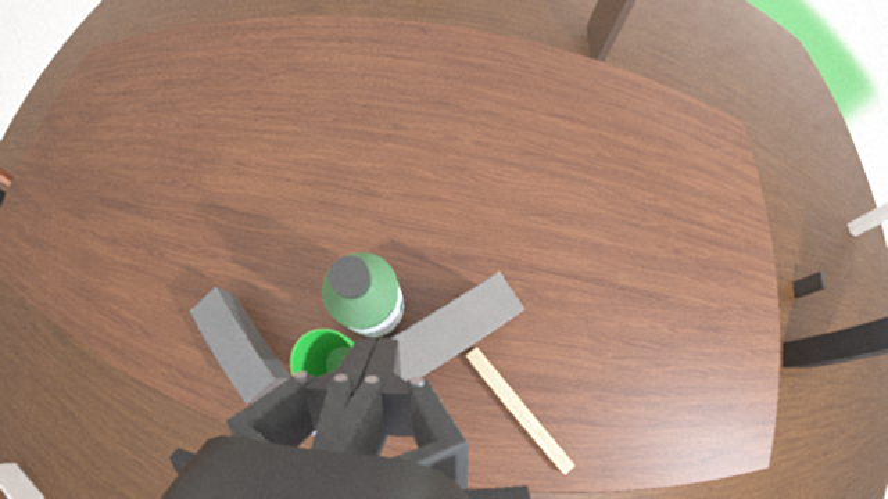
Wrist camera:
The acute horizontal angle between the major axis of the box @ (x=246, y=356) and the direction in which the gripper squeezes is 48 deg.
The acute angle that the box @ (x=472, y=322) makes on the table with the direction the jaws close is 32 deg.
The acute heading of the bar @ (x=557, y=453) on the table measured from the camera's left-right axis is 52 deg.
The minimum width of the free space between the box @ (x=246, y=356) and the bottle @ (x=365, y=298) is 3.6 inches.
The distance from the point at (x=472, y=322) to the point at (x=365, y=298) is 4.0 inches.
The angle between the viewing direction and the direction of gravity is 19 deg.
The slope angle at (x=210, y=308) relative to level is 0 deg.
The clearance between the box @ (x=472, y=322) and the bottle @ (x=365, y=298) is 0.5 inches.
